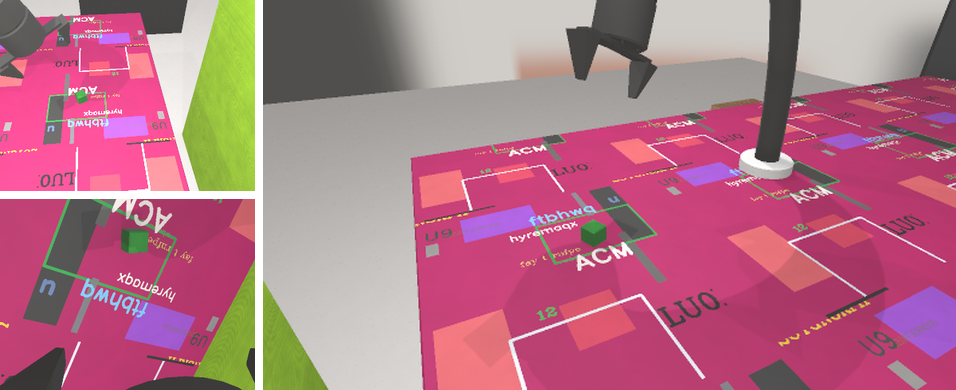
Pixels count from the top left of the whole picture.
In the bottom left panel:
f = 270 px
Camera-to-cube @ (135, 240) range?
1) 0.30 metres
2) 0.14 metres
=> 1
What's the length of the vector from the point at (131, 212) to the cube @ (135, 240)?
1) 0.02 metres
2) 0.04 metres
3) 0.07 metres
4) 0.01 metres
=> 2
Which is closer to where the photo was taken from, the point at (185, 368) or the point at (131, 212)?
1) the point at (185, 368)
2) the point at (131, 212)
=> 2
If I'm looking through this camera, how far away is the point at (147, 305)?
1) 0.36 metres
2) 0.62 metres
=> 1
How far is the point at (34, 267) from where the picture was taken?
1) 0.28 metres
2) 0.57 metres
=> 1
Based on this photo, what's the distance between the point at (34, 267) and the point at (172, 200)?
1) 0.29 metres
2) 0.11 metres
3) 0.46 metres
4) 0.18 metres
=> 4
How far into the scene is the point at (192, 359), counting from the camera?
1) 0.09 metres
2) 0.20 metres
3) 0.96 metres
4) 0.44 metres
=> 4
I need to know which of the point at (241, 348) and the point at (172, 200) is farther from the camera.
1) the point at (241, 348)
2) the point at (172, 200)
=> 1
